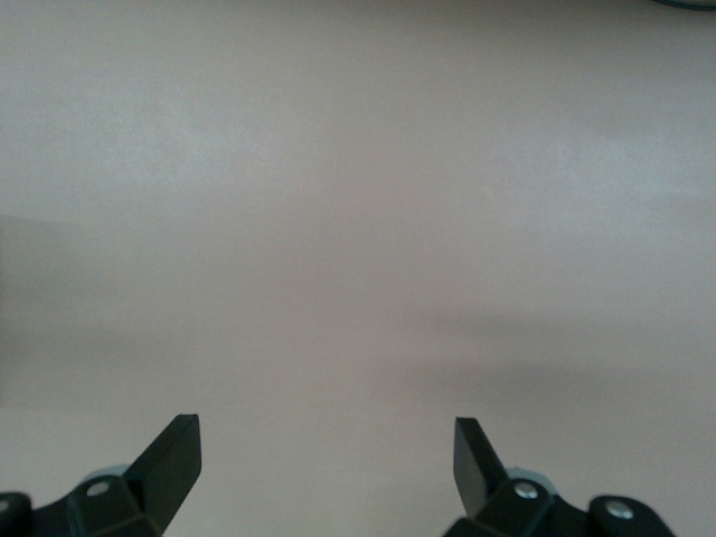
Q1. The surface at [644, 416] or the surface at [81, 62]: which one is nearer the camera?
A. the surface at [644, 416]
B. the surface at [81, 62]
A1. B.

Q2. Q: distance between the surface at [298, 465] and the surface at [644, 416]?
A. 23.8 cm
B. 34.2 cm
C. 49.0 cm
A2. C.

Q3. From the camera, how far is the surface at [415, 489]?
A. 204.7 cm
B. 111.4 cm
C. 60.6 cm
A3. C.

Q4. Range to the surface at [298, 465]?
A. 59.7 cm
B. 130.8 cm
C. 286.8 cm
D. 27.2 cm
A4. A.

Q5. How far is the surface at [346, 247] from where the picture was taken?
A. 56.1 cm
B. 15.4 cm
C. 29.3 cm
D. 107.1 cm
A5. A.

